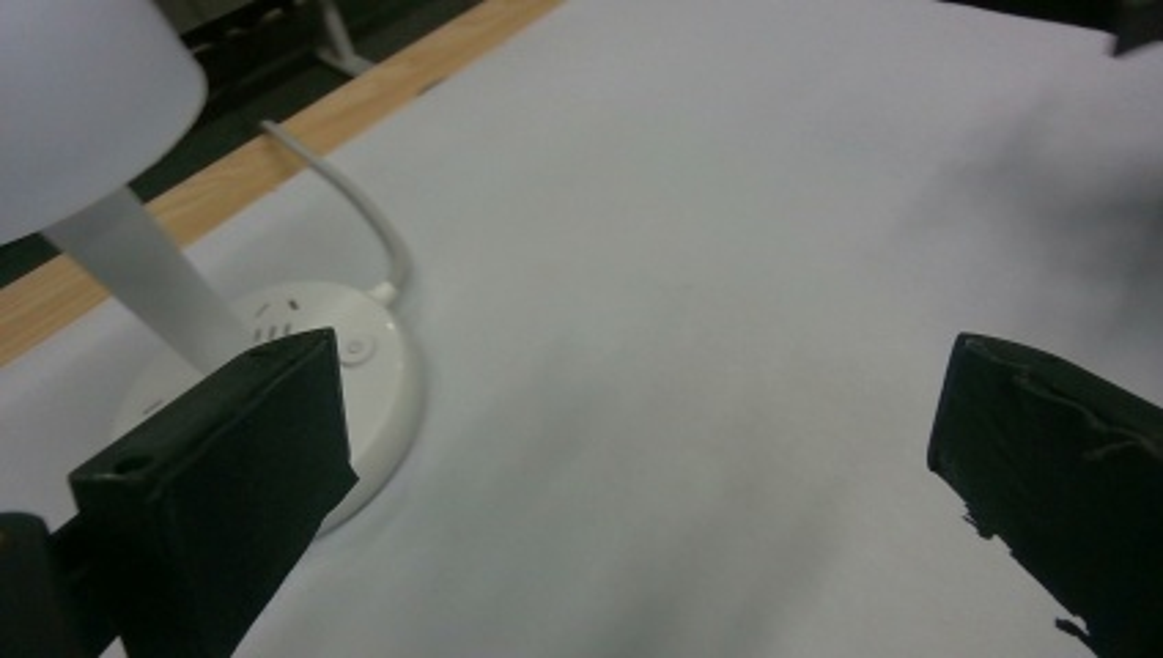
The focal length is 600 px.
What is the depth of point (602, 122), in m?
0.369
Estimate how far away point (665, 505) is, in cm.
22.1
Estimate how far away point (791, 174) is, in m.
0.324
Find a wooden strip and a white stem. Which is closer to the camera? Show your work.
Wooden strip: pixel (53, 294), depth ≈ 34.3 cm
White stem: pixel (111, 237), depth ≈ 16.0 cm
Depths: 16.0 < 34.3
Answer: white stem
